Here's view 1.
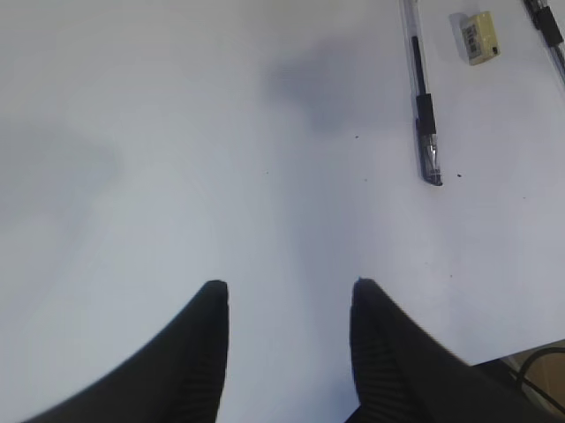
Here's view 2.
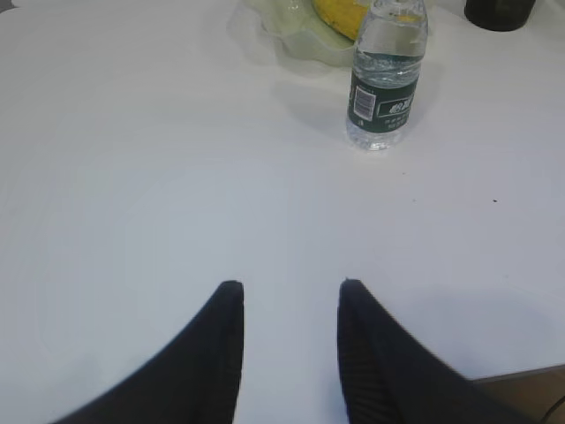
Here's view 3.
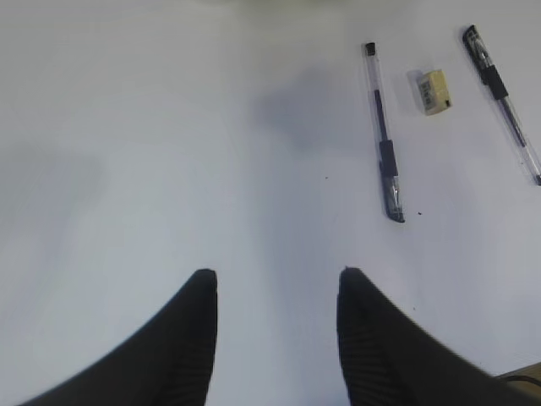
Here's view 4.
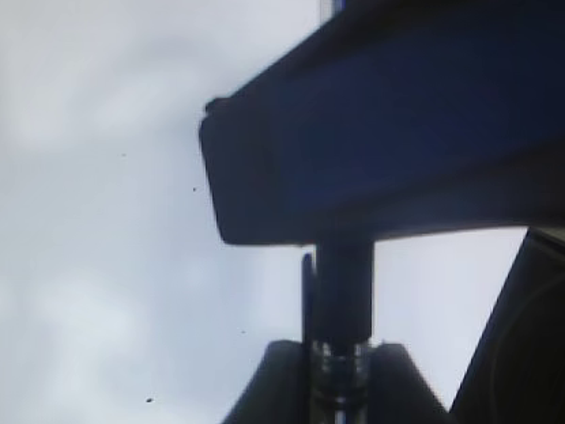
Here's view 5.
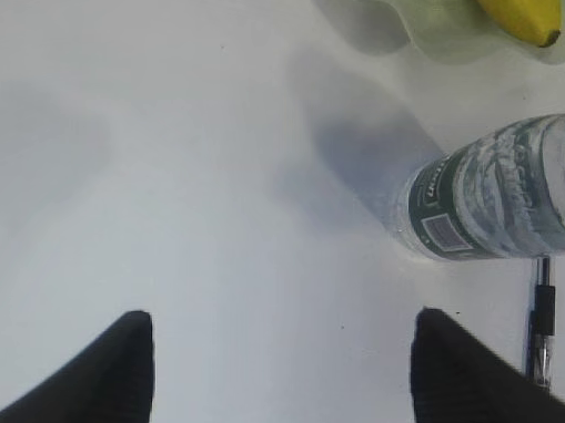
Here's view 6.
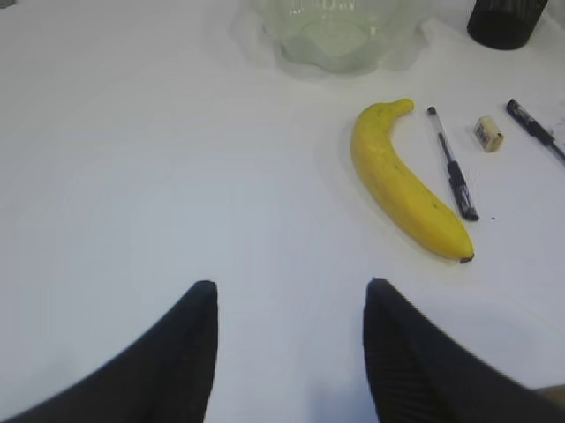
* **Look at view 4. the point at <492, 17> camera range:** 7.1 centimetres
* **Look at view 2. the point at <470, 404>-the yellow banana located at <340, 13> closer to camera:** the point at <470, 404>
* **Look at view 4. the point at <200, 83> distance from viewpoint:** 32.3 centimetres
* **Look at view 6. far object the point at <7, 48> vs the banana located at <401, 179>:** the point at <7, 48>
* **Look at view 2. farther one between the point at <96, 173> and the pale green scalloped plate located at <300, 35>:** the pale green scalloped plate located at <300, 35>
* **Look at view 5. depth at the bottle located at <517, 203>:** 21.9 centimetres
